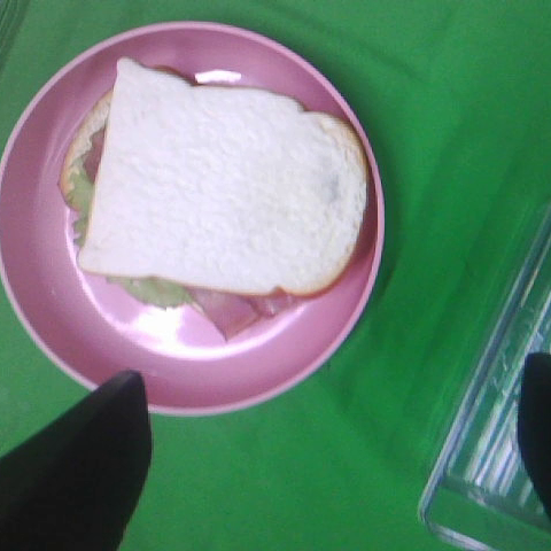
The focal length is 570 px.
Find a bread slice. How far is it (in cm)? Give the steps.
Pixel: (232, 188)
Opposite edges: (101, 164), (362, 217)
Apparent size = sqrt((362 - 101)**2 + (217 - 164)**2) = 266 px
Physical size ~ 13.0 cm
Depth = focal length * physical size / apparent size = 570 * 13.0 / 266 = 27.9 cm
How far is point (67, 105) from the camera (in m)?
0.313
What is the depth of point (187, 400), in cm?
30.9
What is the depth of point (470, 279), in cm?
32.0
